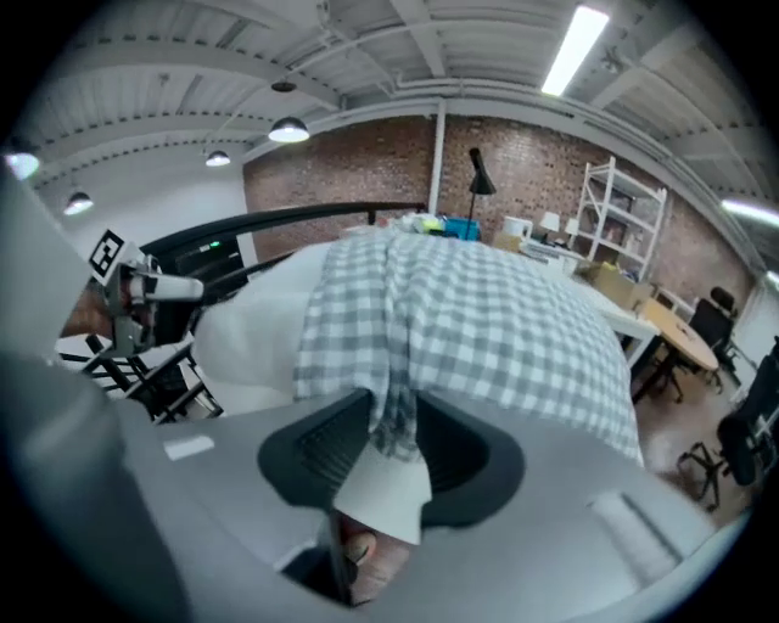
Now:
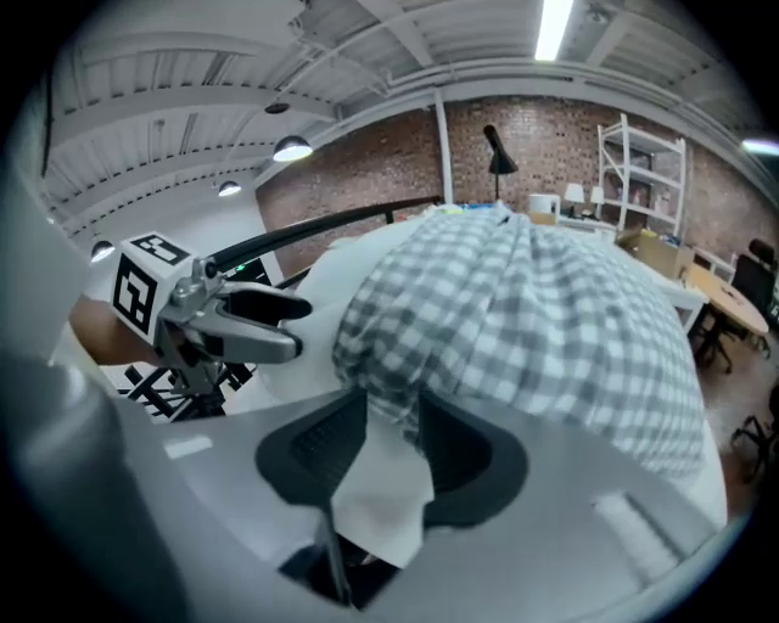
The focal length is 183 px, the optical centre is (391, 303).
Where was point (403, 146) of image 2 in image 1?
[398, 149]
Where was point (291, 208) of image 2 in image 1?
[276, 190]
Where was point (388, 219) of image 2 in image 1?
[371, 218]
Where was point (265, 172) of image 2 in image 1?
[258, 148]
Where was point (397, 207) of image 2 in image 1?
[381, 208]
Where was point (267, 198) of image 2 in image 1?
[253, 176]
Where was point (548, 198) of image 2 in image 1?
[522, 223]
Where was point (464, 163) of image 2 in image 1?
[453, 176]
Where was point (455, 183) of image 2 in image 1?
[441, 194]
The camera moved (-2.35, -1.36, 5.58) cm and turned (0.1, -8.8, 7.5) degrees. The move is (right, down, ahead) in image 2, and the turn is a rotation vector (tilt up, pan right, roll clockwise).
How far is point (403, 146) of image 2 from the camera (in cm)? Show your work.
Same point in image 1: (398, 149)
Lens distortion: too large to triangulate
Estimated depth: about 235.2 cm
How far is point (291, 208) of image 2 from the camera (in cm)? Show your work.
Same point in image 1: (276, 190)
Lens distortion: too large to triangulate
Estimated depth: about 420.4 cm
